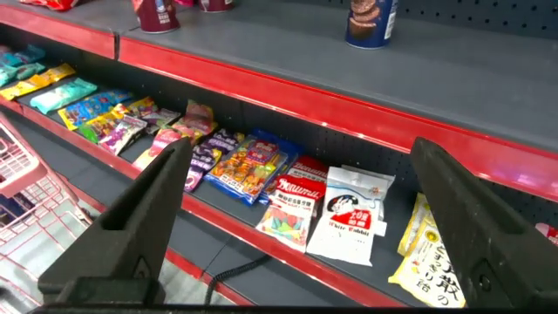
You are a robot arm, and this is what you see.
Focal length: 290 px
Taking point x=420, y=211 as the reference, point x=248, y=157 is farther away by 117mm.
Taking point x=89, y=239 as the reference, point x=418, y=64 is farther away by 306mm.
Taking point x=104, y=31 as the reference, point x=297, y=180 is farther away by 232mm.
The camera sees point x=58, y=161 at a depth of 1431mm.
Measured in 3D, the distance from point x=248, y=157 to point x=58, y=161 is 1197mm.
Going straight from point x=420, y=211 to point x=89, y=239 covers 731mm.
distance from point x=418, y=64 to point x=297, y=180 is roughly 420mm
